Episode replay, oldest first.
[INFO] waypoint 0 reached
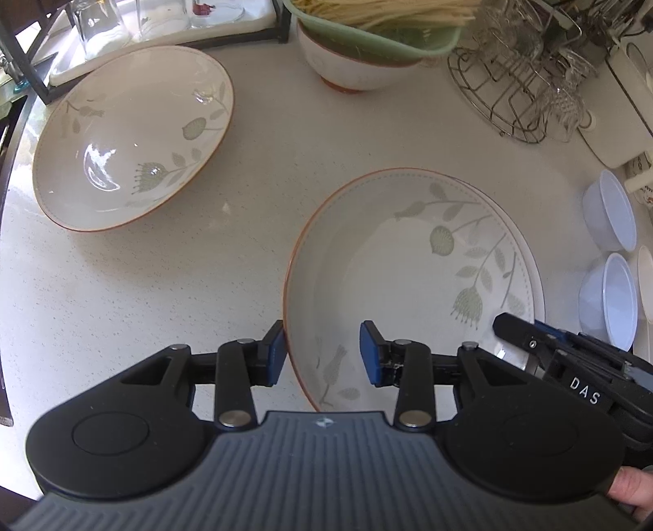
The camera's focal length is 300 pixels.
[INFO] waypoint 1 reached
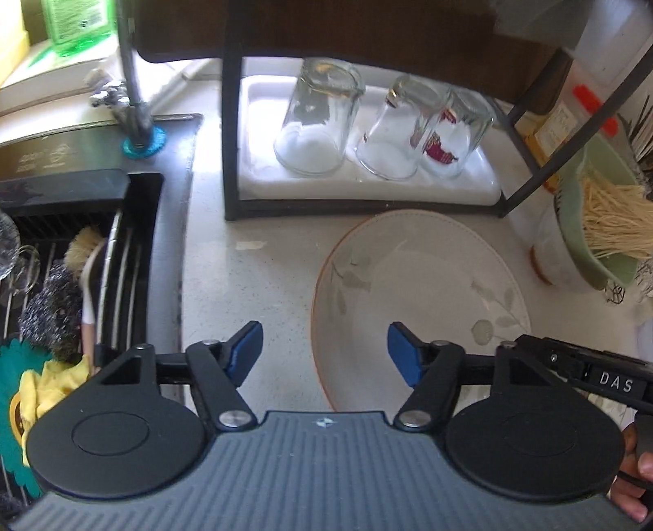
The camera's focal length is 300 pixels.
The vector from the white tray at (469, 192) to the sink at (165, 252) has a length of 10.7in.
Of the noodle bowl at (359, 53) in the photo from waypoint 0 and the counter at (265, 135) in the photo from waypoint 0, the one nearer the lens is the noodle bowl.
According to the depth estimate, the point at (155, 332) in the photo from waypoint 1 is 6.8in from the camera.
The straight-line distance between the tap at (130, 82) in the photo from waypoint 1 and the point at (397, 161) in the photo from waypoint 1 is 9.5in.
